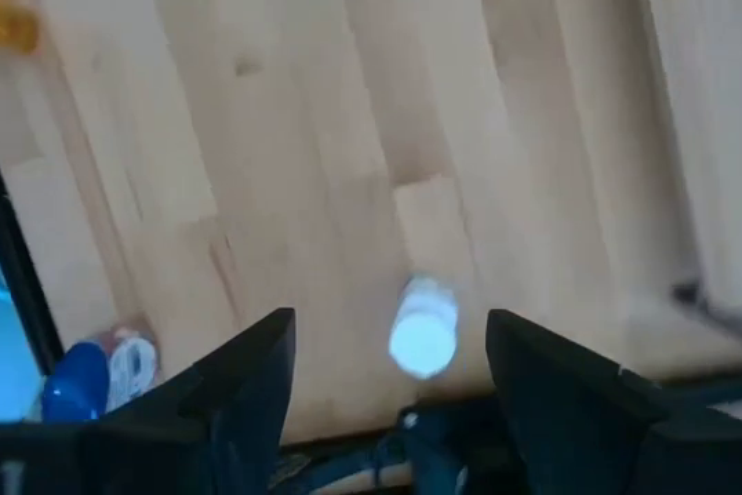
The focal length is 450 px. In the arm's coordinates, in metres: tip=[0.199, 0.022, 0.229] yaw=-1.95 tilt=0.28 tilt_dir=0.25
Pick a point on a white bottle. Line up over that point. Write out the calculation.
White bottle: at (425, 328)
Spot straight below the gripper: (417, 233)
Gap right in the picture ~ 0.007 m
Gap up in the picture ~ -0.051 m
Picture right, in the arm's axes = (cos(yaw), sin(yaw)) = (cos(-1.95), sin(-1.95)) = (-0.370, -0.929)
Picture up, in the arm's axes = (-sin(yaw), cos(yaw)) = (0.929, -0.370)
Move = gap right * picture right + gap up * picture up = 0.007 * (-0.370, -0.929) + (-0.051) * (0.929, -0.370) = (-0.050, 0.012) m
Target = tip + move = (0.199, 0.022) + (-0.050, 0.012) = (0.149, 0.034) m
Length of the move = sqrt((-0.050)**2 + 0.012**2) = 0.051 m
Already lined up (within 0.02 m)? 0.051 >= 0.02, so no
